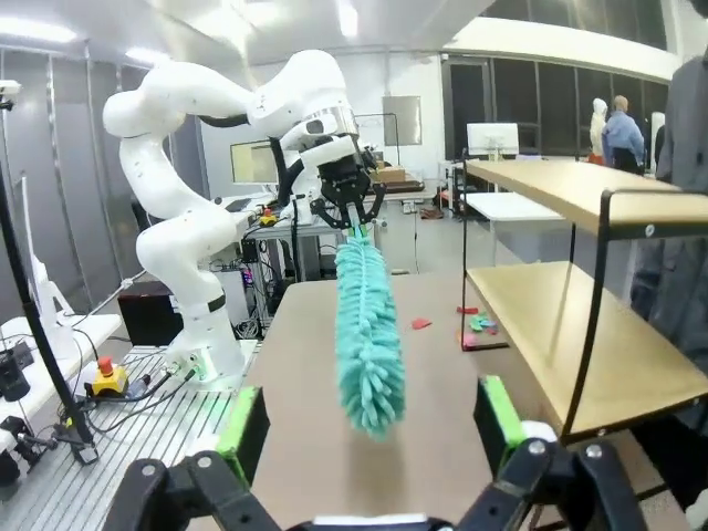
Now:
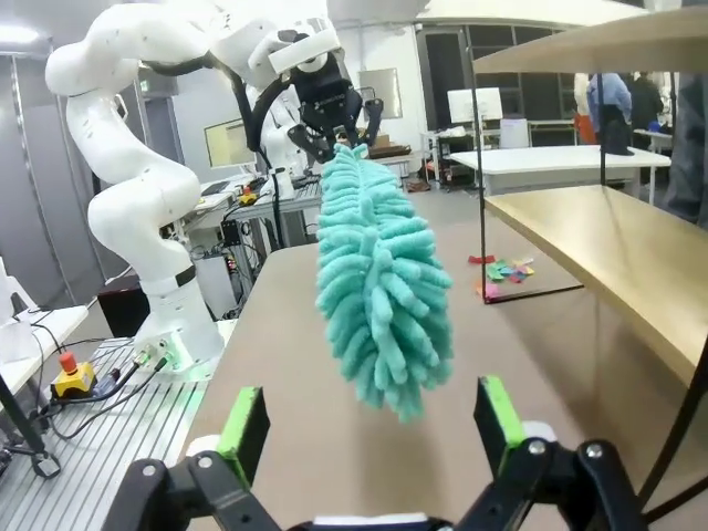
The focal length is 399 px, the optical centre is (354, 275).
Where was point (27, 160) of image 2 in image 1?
[56, 159]
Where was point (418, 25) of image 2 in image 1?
[444, 55]
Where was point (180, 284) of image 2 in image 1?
[212, 310]
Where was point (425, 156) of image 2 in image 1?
[440, 184]
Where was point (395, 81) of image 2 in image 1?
[418, 109]
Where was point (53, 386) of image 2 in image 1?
[89, 385]
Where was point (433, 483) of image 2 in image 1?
[399, 484]
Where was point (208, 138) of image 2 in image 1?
[233, 154]
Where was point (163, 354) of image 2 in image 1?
[192, 366]
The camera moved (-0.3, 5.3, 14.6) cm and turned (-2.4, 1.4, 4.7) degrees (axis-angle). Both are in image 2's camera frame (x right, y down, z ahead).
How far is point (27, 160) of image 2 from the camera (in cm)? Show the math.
In image 1: (56, 159)
Lens distortion: too large to triangulate
Depth by eye ≈ 253.5 cm
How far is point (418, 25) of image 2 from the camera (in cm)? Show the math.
In image 1: (444, 55)
Lens distortion: too large to triangulate
Depth by eye ≈ 554.6 cm
